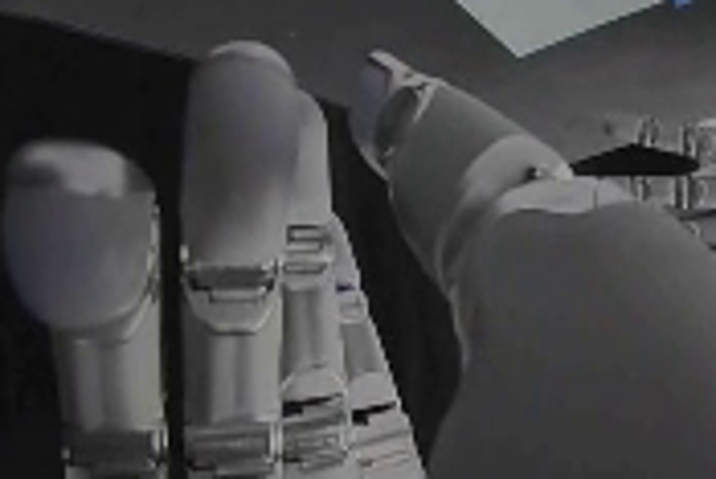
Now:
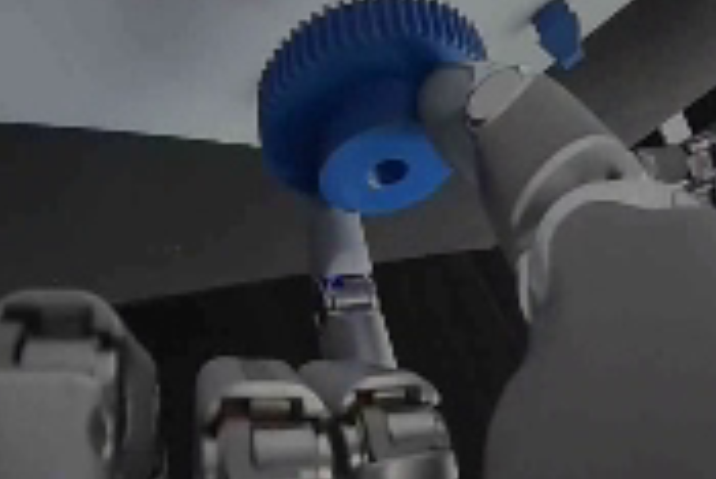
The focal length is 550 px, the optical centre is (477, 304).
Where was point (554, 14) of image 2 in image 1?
out of view
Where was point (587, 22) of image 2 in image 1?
out of view
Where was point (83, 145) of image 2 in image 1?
out of view
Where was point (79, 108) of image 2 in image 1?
out of view
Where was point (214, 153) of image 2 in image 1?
out of view
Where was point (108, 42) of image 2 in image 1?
out of view
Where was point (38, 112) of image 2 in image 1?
out of view
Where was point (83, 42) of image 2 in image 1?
out of view
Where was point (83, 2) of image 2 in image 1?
out of view
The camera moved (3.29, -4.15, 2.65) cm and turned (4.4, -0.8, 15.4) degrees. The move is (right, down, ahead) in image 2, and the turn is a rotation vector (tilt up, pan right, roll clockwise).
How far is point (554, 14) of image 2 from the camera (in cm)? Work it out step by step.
In image 1: out of view, so can't triangulate
Estimated depth ≈ 23.4 cm
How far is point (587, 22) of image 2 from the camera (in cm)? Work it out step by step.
In image 1: out of view, so can't triangulate
Estimated depth ≈ 27.8 cm
